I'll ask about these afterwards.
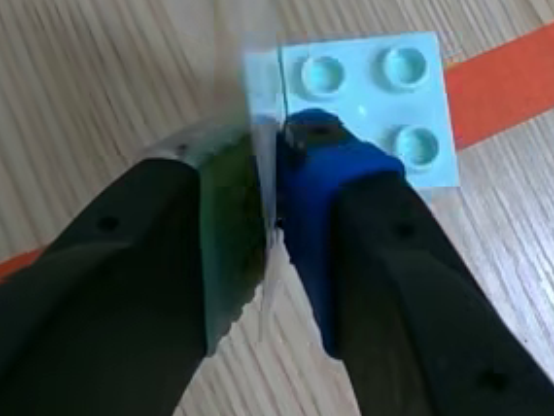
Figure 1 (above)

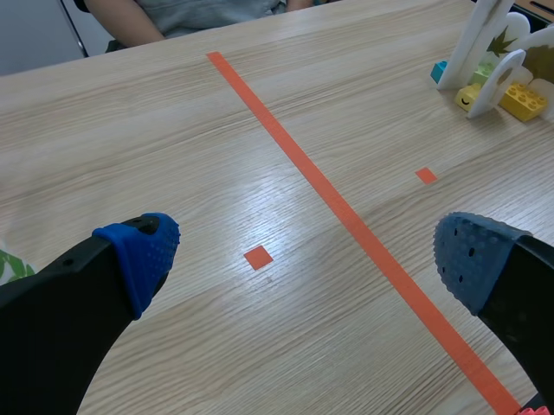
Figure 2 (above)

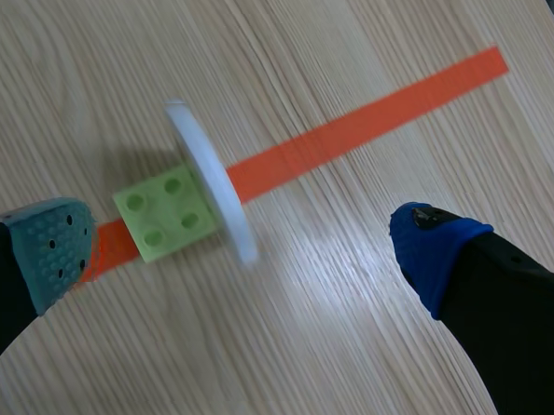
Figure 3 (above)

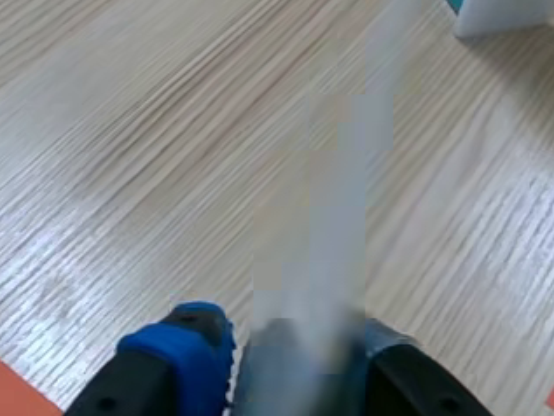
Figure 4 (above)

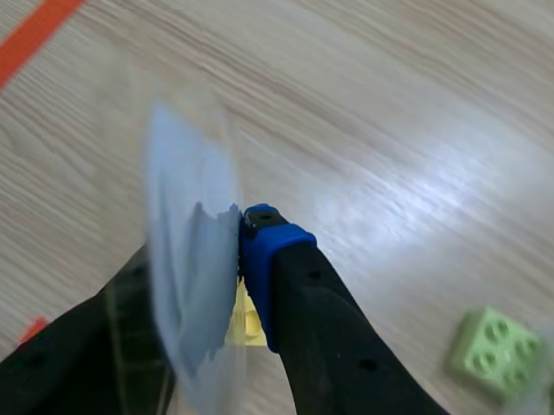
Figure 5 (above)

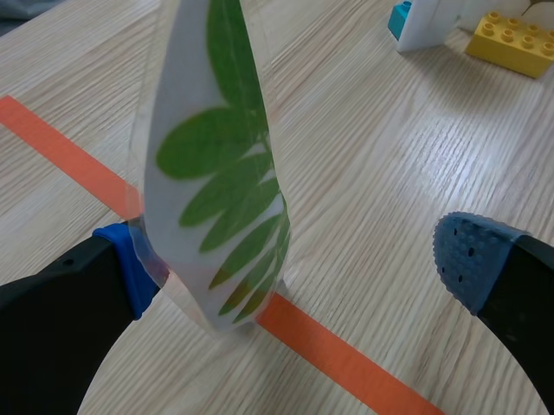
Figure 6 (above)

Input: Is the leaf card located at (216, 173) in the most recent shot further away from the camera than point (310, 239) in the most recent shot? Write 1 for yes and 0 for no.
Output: 0
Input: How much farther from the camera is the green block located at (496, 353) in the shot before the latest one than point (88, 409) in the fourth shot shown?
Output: 13.2 cm
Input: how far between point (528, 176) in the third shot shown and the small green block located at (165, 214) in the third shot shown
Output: 22.2 cm
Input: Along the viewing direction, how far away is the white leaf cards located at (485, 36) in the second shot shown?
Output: 41.8 cm
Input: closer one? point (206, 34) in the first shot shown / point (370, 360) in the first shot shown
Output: point (370, 360) in the first shot shown
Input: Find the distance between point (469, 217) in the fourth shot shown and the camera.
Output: 26.4 cm
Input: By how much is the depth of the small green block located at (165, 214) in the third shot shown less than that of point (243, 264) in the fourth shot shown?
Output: 8.7 cm
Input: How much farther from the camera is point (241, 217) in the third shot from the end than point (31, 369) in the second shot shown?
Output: 18.8 cm
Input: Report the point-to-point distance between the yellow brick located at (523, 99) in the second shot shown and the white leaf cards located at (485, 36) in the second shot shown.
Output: 9.6 cm
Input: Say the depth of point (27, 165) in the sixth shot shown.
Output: 22.9 cm
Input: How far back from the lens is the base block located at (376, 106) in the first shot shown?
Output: 18.2 cm
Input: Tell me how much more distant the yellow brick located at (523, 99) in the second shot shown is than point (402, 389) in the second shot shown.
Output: 18.0 cm
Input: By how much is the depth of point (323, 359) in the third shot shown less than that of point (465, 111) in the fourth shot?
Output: 11.6 cm
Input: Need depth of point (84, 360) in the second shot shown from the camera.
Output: 7.6 cm
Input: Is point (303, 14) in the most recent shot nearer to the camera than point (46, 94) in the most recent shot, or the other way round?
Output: point (46, 94) in the most recent shot
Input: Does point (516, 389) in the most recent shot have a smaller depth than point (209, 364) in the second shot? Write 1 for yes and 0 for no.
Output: 1
